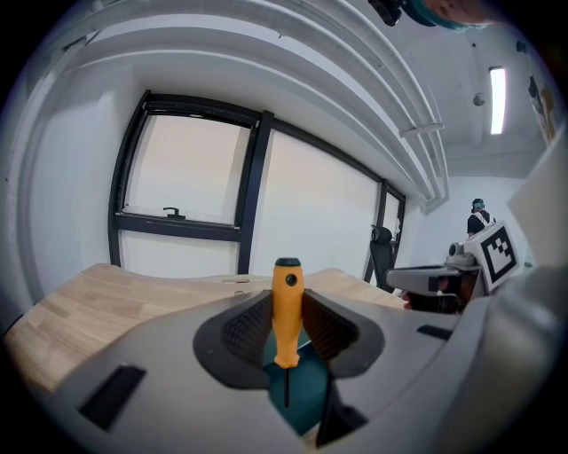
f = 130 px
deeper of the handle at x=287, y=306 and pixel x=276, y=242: Pixel x=276, y=242.
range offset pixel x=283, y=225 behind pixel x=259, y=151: 23.5cm.
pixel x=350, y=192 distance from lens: 128.5cm.
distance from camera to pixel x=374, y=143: 90.3cm.
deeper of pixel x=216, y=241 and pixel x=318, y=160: Pixel x=318, y=160.
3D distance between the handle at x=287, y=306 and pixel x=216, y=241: 82.0cm.
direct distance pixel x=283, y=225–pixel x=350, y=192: 81.8cm.
